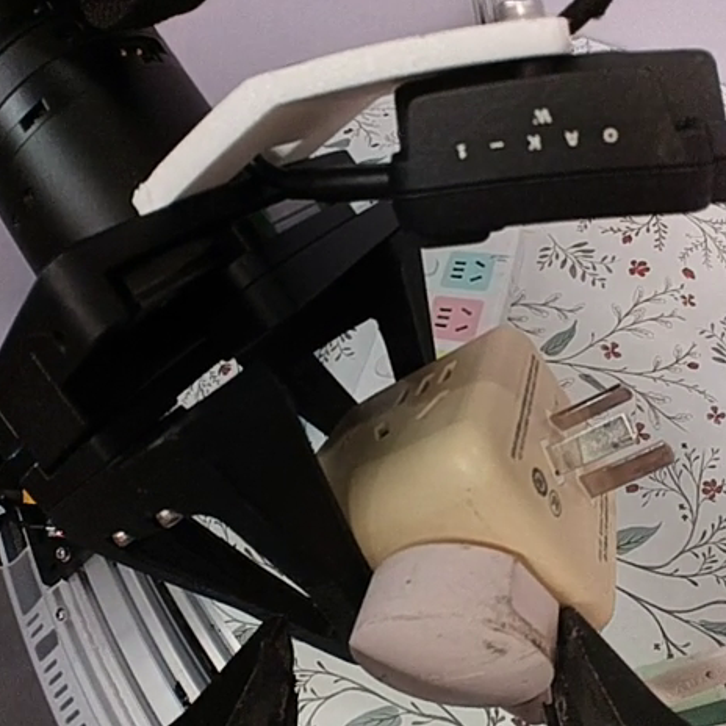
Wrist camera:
Operator: camera view, up or down, to get the fingers pointed at the plug at (471, 479)
Return JSON.
Robot: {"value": "up"}
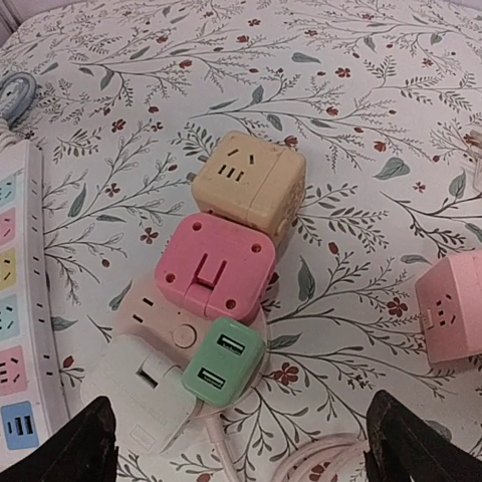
Operator: camera view, up or down, to get the fingers pointed at the beige cube at (249, 185)
Return JSON.
Robot: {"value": "up"}
